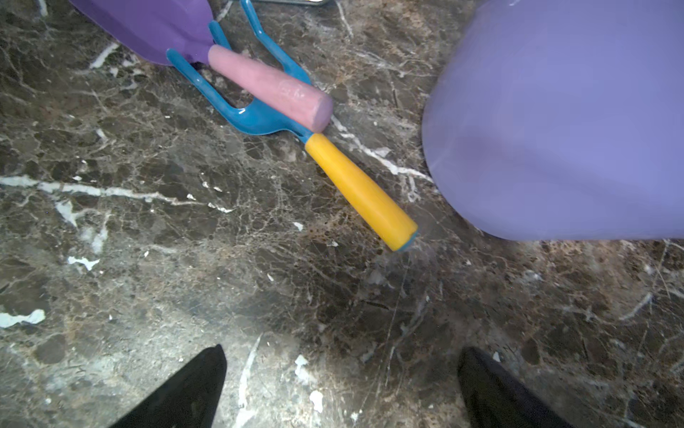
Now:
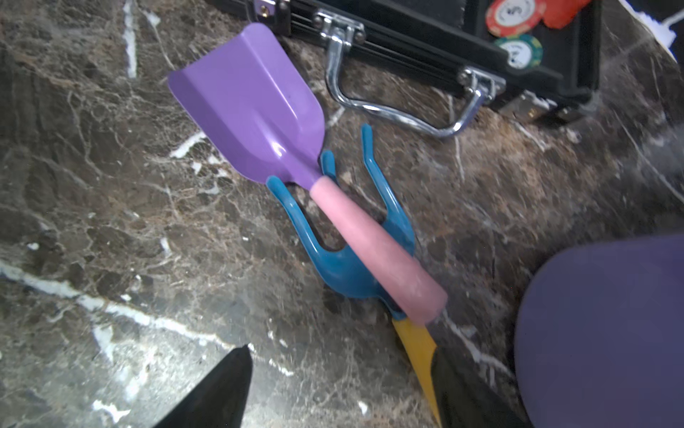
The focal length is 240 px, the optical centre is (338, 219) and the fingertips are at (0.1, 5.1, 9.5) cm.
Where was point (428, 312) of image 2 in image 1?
[312, 103]
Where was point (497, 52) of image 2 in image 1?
out of view
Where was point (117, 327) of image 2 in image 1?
[74, 201]
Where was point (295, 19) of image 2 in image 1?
out of view
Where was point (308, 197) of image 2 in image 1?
[214, 74]
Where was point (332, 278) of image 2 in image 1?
[247, 128]
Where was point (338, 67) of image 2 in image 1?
out of view
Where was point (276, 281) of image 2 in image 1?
[201, 144]
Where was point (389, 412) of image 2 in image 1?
[323, 226]
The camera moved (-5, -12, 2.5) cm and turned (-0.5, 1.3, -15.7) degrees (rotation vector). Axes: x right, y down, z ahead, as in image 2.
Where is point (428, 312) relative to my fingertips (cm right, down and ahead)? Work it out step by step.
Match in image 1: (312, 103)
Lens distortion: small
Corrected for the turn = (312, 103) rotated by (0.5, -1.3, 15.7) degrees = (339, 97)
Disparity in y = 97 - 312 = -215 px
Pixels from centre = 97 - 219 = -122 px
Depth = (focal length · move down - pixels from centre · move ahead) / disparity = (240 · (-12) - (-122) · 2.5) / (-215) = (-2880 - (-305)) / (-215) = -2575 / (-215) = 12.0 cm
Right of the camera ≈ 4.5 cm
Down from the camera ≈ 4.3 cm
Offset = (right, down, depth) - fingertips = (4.5, 4.3, 12.0) - (0.1, 5.1, 9.5) = (4.4, -0.8, 2.5) cm
Would closing now pinch that exact spot? no
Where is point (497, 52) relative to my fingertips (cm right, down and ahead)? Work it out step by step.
Match in image 1: out of view, so can't triangulate
Estimated depth ≈ 15.9 cm
Right of the camera ≈ 10.6 cm
Down from the camera ≈ -10.4 cm
Offset = (right, down, depth) - fingertips = (10.6, -10.4, 15.9) - (0.1, 5.1, 9.5) = (10.5, -15.5, 6.4) cm
Would closing now pinch that exact spot? no
